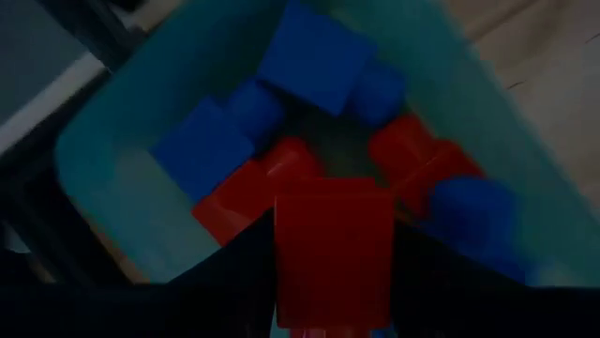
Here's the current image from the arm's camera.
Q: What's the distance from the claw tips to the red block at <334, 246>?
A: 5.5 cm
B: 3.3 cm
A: B
